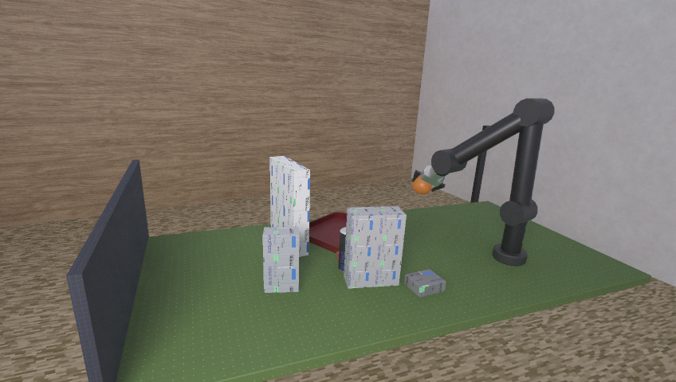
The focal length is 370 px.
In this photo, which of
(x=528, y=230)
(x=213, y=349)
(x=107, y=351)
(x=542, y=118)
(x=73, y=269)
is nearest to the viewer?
(x=73, y=269)

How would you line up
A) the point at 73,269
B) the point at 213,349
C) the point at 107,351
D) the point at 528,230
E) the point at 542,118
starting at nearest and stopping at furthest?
the point at 73,269
the point at 107,351
the point at 213,349
the point at 542,118
the point at 528,230

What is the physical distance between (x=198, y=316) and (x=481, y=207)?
135.7cm

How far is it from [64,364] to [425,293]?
1.997 m

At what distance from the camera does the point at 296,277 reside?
1.014 m

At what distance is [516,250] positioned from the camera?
122.9 centimetres

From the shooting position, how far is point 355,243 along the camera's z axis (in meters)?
1.015

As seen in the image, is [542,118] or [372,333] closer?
[372,333]

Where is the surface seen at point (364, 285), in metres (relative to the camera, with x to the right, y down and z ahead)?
(0.077, 0.271, 1.062)

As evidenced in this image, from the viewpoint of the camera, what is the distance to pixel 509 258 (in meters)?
1.218

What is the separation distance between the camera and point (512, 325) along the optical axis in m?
2.393

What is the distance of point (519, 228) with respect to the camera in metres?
1.205

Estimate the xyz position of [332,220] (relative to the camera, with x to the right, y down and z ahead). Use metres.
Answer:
(-0.021, 0.123, 1.519)

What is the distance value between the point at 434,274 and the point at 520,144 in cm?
48.8

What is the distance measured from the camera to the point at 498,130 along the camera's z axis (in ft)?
3.789

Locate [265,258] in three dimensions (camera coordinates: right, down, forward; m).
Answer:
(-0.192, 0.179, 0.986)

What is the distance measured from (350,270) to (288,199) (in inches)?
12.18

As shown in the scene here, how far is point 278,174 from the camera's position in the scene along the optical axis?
1234 mm

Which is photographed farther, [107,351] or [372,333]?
[372,333]

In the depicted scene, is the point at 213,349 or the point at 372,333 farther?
the point at 372,333

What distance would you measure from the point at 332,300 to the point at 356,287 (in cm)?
9.3

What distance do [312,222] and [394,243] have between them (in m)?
0.489

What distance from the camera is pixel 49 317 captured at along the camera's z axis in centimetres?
227.5
